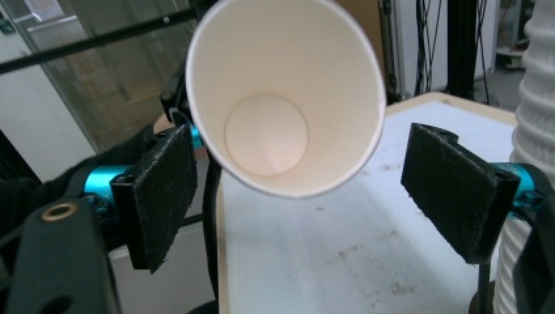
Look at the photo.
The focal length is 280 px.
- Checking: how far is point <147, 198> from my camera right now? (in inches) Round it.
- around 3 in
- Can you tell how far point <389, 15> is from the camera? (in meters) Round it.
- around 1.86 m
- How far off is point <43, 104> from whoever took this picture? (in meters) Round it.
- around 2.12 m
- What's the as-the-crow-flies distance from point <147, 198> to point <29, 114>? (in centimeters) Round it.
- around 277 cm
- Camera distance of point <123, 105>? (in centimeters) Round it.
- around 213 cm
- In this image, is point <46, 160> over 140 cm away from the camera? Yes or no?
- yes
